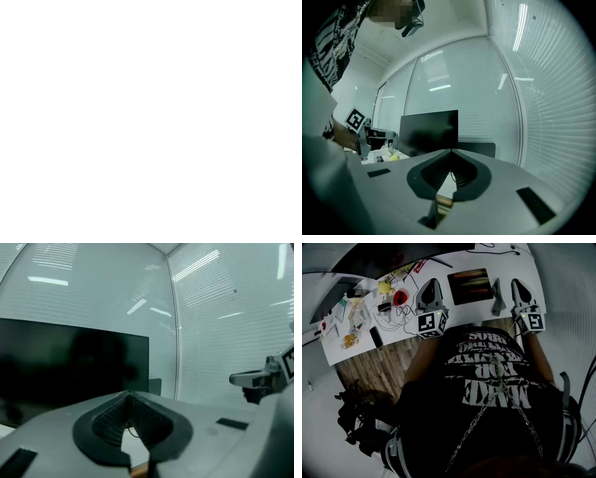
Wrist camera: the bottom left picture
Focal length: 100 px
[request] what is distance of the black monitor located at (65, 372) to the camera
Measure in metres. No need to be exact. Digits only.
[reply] 0.23
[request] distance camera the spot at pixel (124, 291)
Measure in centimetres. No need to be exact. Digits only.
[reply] 51
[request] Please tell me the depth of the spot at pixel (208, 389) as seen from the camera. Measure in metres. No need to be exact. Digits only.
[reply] 0.64
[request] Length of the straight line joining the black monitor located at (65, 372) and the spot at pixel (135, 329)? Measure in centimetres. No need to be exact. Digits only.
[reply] 45
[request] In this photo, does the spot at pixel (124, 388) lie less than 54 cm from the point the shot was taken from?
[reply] Yes.
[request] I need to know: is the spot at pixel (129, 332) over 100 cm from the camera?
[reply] No.
